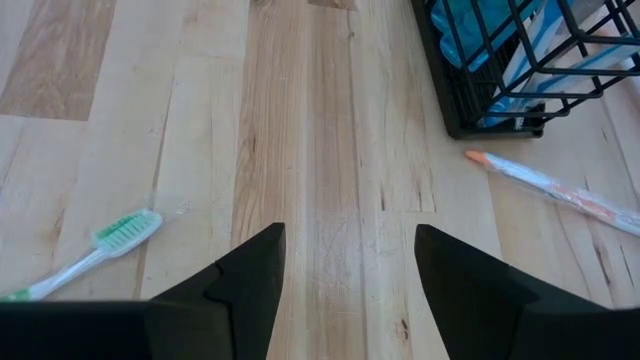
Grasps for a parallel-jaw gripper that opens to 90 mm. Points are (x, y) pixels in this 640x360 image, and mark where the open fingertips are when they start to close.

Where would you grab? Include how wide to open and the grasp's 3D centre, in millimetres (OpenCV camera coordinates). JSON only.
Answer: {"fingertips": [[116, 205], [147, 263]], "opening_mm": 37, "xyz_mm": [-101, 28, 172]}

